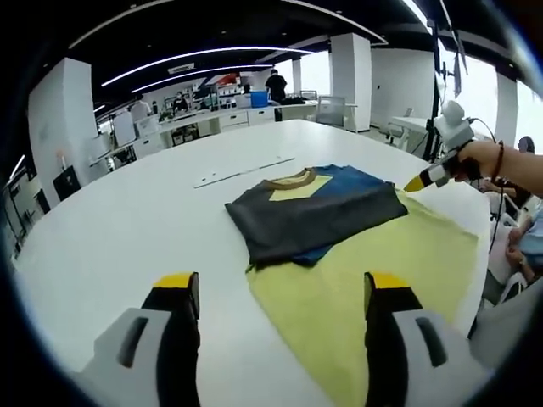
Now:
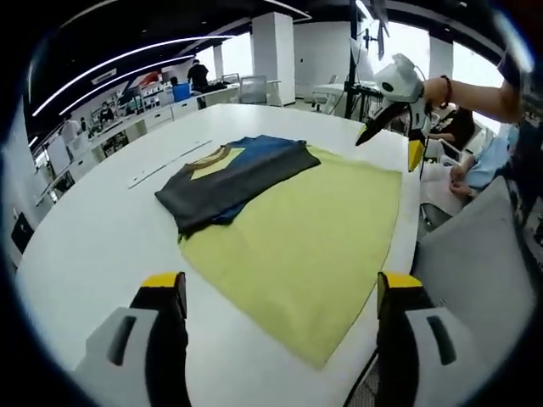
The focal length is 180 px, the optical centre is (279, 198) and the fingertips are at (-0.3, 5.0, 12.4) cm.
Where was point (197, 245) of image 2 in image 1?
[269, 282]
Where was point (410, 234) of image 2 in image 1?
[473, 308]
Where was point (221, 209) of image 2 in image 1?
[304, 246]
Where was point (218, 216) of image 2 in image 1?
[300, 255]
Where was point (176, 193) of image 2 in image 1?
[252, 212]
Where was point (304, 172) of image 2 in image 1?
[391, 221]
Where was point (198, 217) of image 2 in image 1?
[277, 250]
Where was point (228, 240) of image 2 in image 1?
[307, 287]
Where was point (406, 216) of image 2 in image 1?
[475, 288]
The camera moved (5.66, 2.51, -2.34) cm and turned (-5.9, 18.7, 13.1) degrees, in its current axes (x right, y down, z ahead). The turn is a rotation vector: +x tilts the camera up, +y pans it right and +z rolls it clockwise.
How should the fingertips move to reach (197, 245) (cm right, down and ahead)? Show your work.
Same point in image 1: (269, 282)
Lens distortion: too large to triangulate
Depth ≈ 22.0 cm
Right of the camera ≈ -11.2 cm
Down from the camera ≈ 6.3 cm
From the fingertips = (right, down, depth) - fingertips = (-11.2, 6.3, 22.0) - (-0.3, 5.0, 12.4) = (-10.9, 1.3, 9.6) cm
If I closed now, would that point be between the fingertips? no
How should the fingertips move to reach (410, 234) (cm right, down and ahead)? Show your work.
Same point in image 1: (473, 308)
Lens distortion: too large to triangulate
Depth ≈ 21.2 cm
Right of the camera ≈ 19.5 cm
Down from the camera ≈ 5.3 cm
From the fingertips = (right, down, depth) - fingertips = (19.5, 5.3, 21.2) - (-0.3, 5.0, 12.4) = (19.8, 0.3, 8.8) cm
If I closed now, would that point be between the fingertips? no
